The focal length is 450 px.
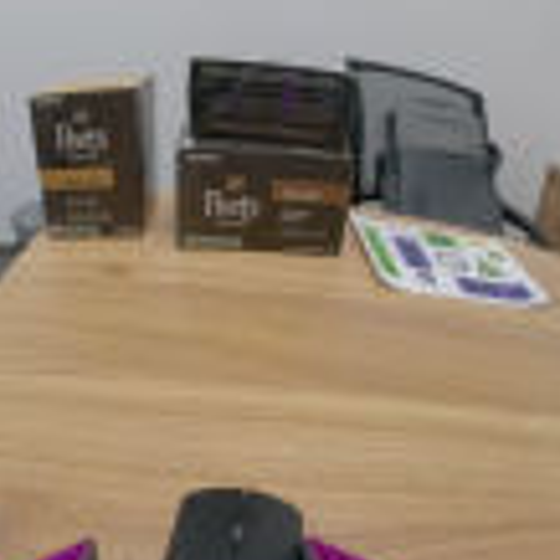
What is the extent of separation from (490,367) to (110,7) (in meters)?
1.54

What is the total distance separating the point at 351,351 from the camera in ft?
1.01

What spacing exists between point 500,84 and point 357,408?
5.306ft

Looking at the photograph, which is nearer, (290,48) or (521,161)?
(290,48)

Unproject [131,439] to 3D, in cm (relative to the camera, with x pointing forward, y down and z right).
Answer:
(22.3, 8.5, -8.0)

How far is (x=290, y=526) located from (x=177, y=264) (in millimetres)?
260

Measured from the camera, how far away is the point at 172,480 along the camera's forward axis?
20.5 centimetres

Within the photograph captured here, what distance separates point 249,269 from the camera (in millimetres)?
379

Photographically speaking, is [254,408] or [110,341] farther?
[110,341]

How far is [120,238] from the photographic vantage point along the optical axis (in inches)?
15.91

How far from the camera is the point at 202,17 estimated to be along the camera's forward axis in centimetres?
130.1

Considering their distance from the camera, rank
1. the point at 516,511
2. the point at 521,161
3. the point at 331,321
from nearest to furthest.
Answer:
1. the point at 516,511
2. the point at 331,321
3. the point at 521,161

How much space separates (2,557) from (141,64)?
5.067 feet

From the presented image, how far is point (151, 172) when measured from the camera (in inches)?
16.89

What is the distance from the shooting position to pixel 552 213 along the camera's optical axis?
1233 mm

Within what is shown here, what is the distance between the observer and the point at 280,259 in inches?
15.68

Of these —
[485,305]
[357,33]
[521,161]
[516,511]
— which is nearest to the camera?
[516,511]

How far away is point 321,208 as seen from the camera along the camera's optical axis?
38.9cm

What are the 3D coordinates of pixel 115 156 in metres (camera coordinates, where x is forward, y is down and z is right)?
(0.362, -0.112, -0.135)

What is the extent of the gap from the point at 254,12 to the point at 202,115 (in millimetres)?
1221

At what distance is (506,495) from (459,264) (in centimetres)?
27.0

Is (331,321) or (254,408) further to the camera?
(331,321)

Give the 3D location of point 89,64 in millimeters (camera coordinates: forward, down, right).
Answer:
(1352, -799, -610)
